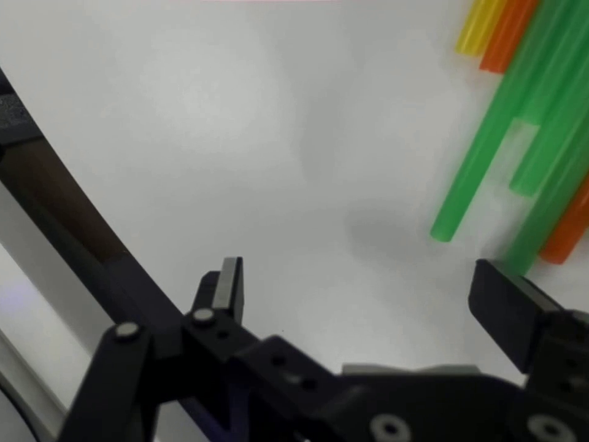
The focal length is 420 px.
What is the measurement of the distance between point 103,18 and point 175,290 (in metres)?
0.14

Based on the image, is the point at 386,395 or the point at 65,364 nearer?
the point at 386,395

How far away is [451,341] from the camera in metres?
0.18

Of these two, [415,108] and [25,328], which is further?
[25,328]

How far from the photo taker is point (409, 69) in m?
0.14

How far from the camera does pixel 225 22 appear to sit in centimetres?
16.2

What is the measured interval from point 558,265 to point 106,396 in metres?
0.14

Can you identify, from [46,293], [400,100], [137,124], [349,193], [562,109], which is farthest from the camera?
[46,293]

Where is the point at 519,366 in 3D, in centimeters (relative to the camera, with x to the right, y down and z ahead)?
(6.8, 4.4, 13.1)

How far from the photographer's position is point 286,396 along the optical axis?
0.08 m

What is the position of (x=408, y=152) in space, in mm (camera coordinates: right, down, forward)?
(41, -25, 154)

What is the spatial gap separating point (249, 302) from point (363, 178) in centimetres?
9.1

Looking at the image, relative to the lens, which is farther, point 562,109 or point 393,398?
point 562,109

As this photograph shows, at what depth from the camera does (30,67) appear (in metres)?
0.21

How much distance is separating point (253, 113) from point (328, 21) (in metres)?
0.05

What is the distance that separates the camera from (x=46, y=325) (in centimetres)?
24.9

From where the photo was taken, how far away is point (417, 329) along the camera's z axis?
180 millimetres

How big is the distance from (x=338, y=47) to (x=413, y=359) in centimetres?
13.2

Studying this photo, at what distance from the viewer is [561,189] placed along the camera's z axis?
5.32 inches

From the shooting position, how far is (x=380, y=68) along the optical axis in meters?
0.15

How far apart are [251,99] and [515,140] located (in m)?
0.10

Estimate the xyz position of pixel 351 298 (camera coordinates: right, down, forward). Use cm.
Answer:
(2.5, 3.4, 18.7)

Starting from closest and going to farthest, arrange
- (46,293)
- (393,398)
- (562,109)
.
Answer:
(393,398)
(562,109)
(46,293)
